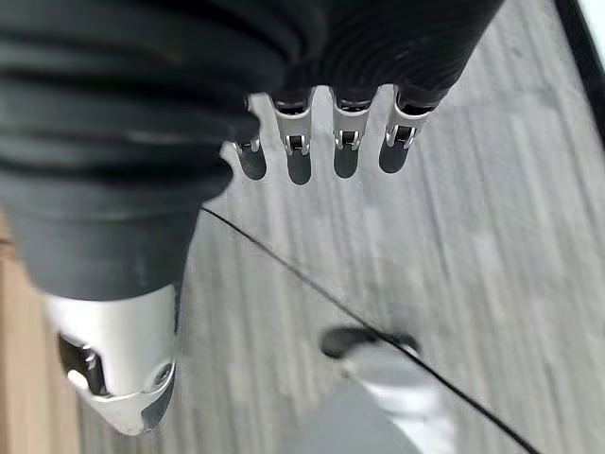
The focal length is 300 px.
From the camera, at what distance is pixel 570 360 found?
0.547 m

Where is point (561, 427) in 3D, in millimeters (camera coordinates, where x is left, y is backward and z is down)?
(-500, -530, 343)

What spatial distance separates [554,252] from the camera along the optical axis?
583 millimetres

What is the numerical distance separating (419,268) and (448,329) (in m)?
0.130

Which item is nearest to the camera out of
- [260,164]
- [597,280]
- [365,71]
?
[365,71]

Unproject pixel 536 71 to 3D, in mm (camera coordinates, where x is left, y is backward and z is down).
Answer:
(-545, -645, -370)

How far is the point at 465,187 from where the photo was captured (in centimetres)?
63.2

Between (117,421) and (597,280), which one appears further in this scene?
(597,280)

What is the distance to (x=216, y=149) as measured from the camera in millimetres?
61

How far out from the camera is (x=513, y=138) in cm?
63.2

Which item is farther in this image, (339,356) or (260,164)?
(339,356)

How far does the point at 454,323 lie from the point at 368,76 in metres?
0.633

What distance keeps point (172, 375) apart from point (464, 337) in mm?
637

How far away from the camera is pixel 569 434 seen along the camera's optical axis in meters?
0.526

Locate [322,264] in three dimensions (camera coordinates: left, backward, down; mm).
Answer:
(-78, -657, 53)

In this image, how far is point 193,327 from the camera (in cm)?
67.6

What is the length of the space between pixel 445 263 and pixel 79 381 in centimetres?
65.8

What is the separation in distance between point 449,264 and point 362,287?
0.181 m

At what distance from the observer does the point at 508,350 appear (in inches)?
22.34

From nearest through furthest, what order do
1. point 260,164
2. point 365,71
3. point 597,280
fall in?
point 365,71 < point 260,164 < point 597,280

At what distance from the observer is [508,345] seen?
0.569 m

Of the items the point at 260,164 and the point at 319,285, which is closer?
the point at 260,164

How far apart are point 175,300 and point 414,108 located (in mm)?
115
